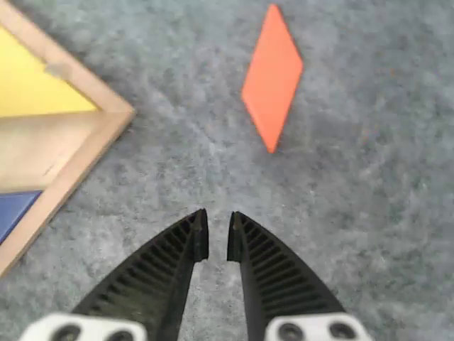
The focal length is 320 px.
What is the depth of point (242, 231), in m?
0.117
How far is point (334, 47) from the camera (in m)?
0.174
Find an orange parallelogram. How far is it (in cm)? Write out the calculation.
Location: (271, 74)
Endpoints: (248, 70), (297, 87)
Size in pixels = √((297 − 248)² + (87 − 70)²) = 52 px
Physical size ≈ 2.8 cm
Distance from the camera = focal length × physical size / size in pixels = 320 × 2.8 / 52 = 17.2 cm
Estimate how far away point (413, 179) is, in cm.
18.3
